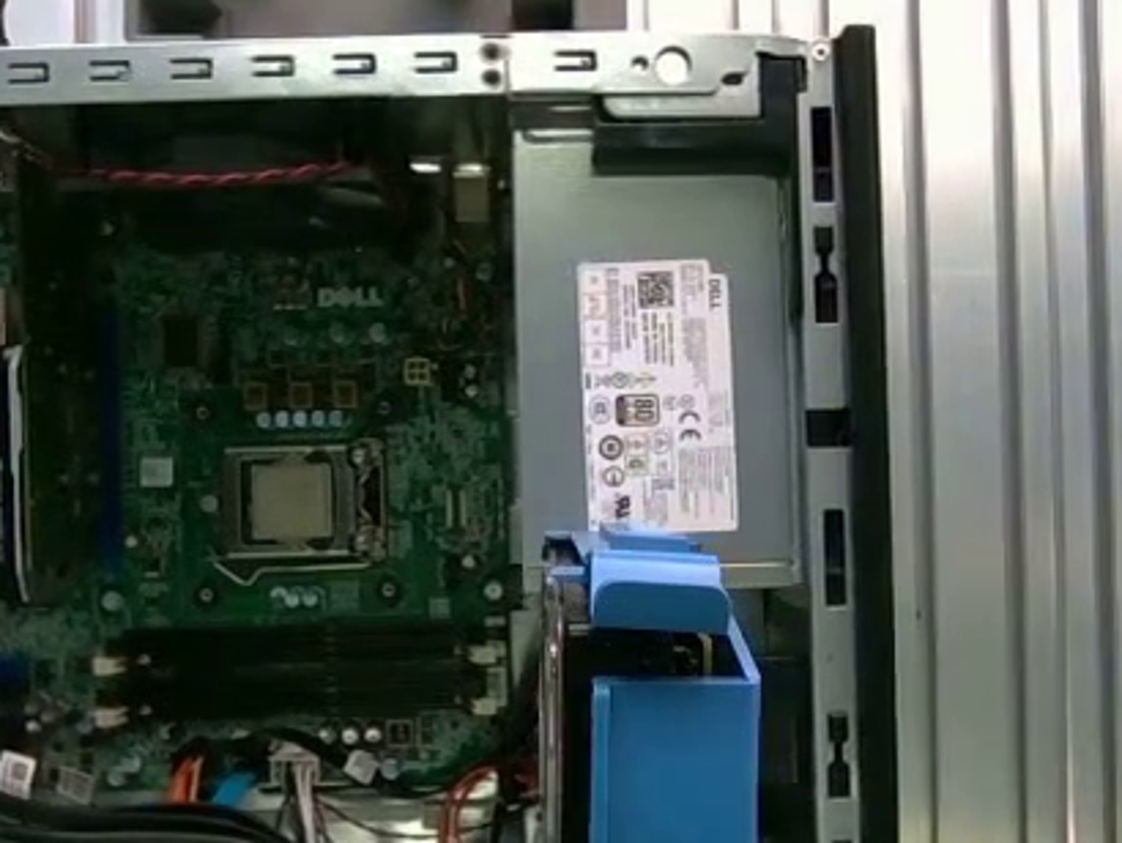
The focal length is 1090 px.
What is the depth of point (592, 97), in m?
0.296
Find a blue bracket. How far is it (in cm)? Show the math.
Location: (671, 740)
Edges: (592, 713), (759, 708)
Apparent size = sqrt((759 - 592)**2 + (713 - 708)**2) = 167 px
Physical size ~ 1.9 cm
Depth = focal length * physical size / apparent size = 1090 * 1.9 / 167 = 12.4 cm
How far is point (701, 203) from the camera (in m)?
0.309
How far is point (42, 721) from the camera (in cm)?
43.2
